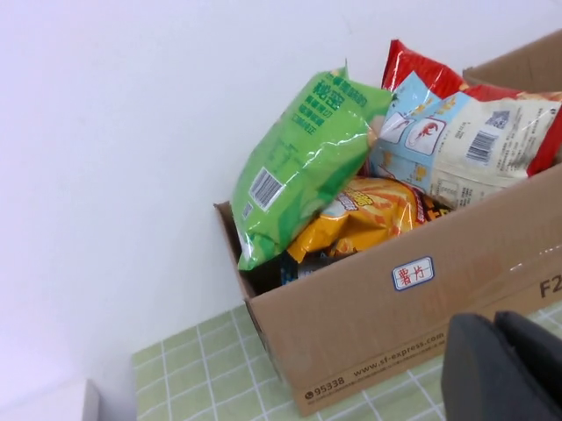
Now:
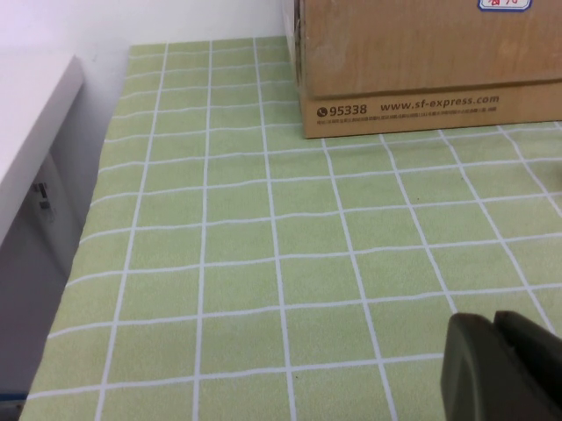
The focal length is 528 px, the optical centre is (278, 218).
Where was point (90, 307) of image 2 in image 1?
out of view
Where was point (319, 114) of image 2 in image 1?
[307, 397]
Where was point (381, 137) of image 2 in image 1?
[364, 393]
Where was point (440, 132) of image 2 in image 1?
[409, 373]
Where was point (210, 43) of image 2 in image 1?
[197, 328]
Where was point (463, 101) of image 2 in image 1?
[416, 346]
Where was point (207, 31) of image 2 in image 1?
[191, 319]
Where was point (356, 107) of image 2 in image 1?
[334, 381]
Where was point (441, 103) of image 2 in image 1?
[400, 353]
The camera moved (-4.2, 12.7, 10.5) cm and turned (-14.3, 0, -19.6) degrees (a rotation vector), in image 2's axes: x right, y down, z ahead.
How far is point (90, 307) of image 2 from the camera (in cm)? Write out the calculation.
Same point in image 1: out of view, so can't triangulate
Estimated depth ≈ 31.9 cm
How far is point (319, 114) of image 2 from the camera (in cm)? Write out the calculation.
Same point in image 1: (307, 397)
Lens distortion: small
Without the rotation = (307, 397) rotated by (14.3, 0, 19.6) degrees = (269, 261)
Shift in y = 261 - 114 = 147 px
Pixels from centre = 261 - 218 = 43 px
Depth = (focal length · move down - pixels from centre · move ahead) / shift = (528 · 12.7 - 43 · 10.5) / 147 = (6705.6 - 451.5) / 147 = 6254.1 / 147 = 42.5 cm
